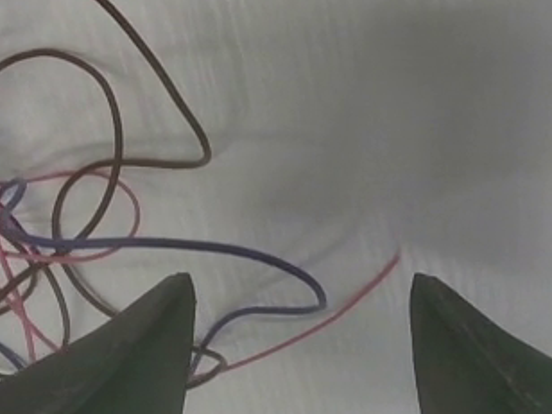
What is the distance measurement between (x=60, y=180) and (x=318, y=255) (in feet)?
0.259

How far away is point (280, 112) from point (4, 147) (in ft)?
0.286

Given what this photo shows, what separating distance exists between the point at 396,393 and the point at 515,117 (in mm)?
83

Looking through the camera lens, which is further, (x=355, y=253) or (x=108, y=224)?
(x=108, y=224)

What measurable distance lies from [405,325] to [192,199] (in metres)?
0.067

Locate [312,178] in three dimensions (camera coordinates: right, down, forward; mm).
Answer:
(10, -8, 177)

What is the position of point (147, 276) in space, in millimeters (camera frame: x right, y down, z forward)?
(-37, 20, 205)

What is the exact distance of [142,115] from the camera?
188 mm

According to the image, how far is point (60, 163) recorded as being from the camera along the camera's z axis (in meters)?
0.202

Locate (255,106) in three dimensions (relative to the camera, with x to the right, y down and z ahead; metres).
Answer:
(-0.005, -0.026, 0.176)

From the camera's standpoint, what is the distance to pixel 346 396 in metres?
0.197

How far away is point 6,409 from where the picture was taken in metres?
0.078

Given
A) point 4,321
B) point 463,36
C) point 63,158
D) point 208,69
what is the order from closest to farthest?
point 463,36 → point 208,69 → point 63,158 → point 4,321

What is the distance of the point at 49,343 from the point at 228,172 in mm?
91

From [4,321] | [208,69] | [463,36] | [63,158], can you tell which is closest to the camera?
[463,36]

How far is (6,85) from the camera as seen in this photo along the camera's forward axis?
0.199 m

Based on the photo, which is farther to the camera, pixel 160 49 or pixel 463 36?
pixel 160 49

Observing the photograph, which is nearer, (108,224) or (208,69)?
(208,69)

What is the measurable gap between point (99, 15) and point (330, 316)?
10.0 centimetres

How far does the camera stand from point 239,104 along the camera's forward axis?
17.7 centimetres

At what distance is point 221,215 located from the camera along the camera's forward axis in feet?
0.623

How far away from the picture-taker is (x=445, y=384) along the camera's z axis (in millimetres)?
112

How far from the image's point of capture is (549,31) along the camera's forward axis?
148 mm
